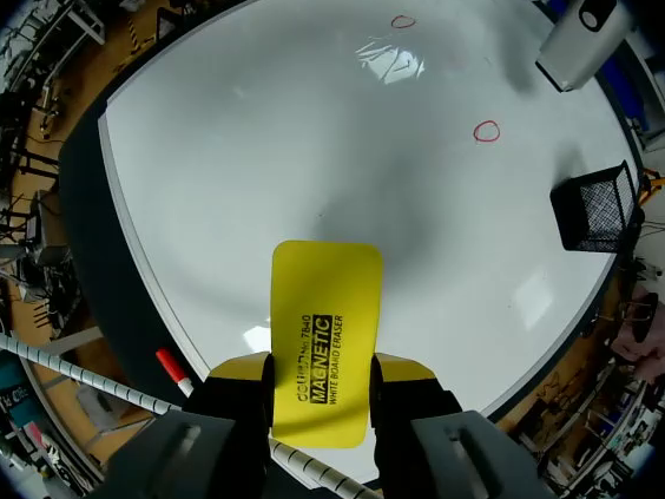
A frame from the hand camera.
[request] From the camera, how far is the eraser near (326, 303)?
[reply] 9.9 centimetres
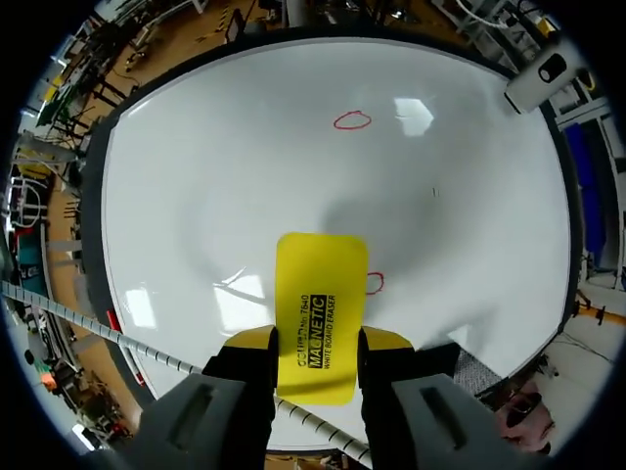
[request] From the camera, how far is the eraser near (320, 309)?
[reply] 9.6 centimetres
